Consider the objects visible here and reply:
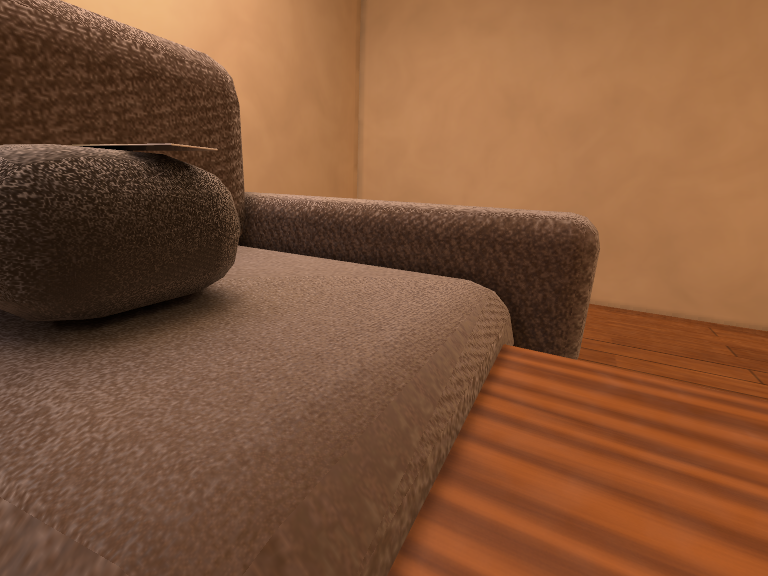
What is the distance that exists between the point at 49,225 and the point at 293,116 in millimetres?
2151

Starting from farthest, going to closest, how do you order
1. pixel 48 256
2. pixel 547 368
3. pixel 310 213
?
1. pixel 310 213
2. pixel 547 368
3. pixel 48 256

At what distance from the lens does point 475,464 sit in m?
0.357

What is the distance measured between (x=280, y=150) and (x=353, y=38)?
3.721ft

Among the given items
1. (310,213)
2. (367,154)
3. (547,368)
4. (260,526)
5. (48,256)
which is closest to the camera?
(260,526)

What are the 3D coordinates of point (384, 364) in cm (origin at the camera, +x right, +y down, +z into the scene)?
(0.1, 8.0, 38.8)

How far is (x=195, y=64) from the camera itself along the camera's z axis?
857mm

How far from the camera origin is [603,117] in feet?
7.104

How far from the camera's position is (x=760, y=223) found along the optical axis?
1.962 meters

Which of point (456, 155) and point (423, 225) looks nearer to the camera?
point (423, 225)

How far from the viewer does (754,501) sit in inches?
12.87

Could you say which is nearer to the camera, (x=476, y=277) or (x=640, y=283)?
(x=476, y=277)

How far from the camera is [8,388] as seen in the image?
31.4cm

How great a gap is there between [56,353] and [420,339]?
0.380 m

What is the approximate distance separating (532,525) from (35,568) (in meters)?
0.320

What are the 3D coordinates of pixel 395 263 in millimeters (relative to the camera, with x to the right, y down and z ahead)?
(27, -57, 870)

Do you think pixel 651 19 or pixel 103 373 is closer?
pixel 103 373

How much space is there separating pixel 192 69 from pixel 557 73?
215.2 centimetres

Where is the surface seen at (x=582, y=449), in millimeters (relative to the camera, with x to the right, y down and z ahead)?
(204, 166, 384)

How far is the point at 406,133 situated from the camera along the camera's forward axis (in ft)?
8.903

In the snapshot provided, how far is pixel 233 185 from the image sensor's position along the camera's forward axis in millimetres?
990

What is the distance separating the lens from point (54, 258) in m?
0.335

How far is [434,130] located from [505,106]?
1.593ft
